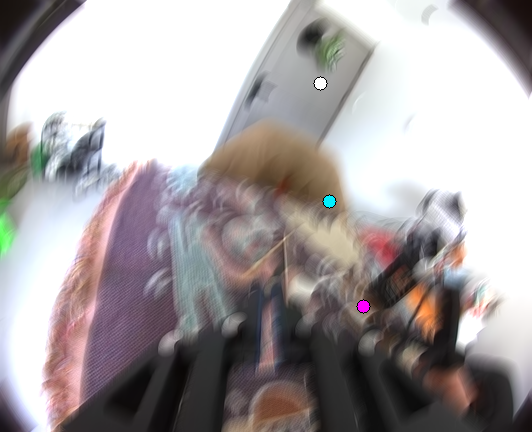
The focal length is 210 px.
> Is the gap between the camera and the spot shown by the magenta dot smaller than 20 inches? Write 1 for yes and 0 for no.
1
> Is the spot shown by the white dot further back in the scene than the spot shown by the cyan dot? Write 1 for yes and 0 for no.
1
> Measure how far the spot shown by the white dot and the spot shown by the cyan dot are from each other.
50.9 inches
